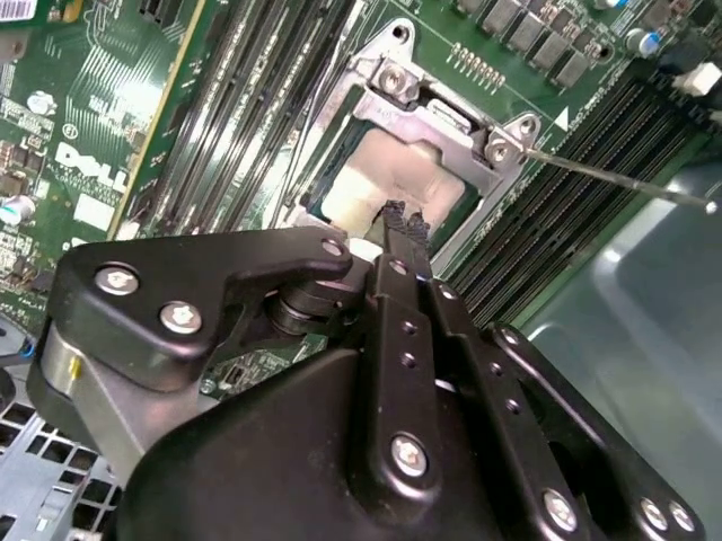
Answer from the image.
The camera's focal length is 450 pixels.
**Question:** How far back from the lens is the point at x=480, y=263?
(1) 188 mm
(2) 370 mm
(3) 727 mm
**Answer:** (1)

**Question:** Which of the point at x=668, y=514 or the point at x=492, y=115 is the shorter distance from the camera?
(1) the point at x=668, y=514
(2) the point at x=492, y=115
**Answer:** (1)

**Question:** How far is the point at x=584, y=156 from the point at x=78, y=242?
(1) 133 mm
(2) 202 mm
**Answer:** (2)

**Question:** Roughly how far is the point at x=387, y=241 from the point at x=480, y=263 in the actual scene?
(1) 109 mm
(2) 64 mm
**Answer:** (2)

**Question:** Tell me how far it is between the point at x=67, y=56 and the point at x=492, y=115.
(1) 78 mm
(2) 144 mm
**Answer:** (2)

